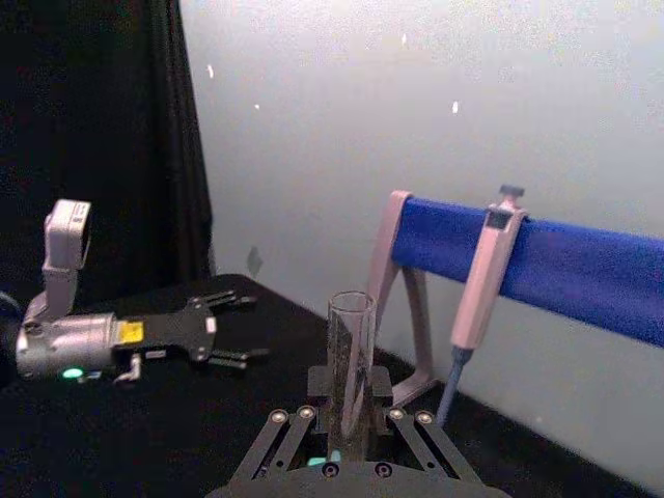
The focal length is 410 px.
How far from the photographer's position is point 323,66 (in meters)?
0.62

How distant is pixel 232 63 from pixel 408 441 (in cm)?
83.9

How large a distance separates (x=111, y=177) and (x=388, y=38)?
69.1cm

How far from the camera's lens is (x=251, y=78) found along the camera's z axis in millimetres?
776

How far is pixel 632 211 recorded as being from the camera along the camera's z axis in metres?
0.37

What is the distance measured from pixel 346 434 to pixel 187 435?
0.39m

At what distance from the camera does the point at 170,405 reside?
507 millimetres

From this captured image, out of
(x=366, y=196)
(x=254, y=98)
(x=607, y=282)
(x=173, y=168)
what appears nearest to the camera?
(x=607, y=282)

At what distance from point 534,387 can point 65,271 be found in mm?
490

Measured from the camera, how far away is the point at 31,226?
0.83 metres

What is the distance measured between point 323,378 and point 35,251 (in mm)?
933

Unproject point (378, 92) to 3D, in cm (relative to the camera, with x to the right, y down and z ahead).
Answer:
(6.6, -21.4, 55.6)

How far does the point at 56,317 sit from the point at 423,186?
427mm

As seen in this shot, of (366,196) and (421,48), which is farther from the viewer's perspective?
(366,196)

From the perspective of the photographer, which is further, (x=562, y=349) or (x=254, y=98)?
(x=254, y=98)

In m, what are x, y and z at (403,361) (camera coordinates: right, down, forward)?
(0.110, 0.168, 0.610)

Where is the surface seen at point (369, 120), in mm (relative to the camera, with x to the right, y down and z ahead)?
(57, -182, 578)

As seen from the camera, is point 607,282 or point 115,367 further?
point 115,367

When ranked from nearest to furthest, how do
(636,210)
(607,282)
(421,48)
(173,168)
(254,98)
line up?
(607,282) < (636,210) < (421,48) < (254,98) < (173,168)

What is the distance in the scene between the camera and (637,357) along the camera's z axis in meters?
0.39

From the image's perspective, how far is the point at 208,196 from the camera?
1.01 m

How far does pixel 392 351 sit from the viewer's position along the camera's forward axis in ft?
2.08

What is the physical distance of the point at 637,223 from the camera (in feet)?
1.20
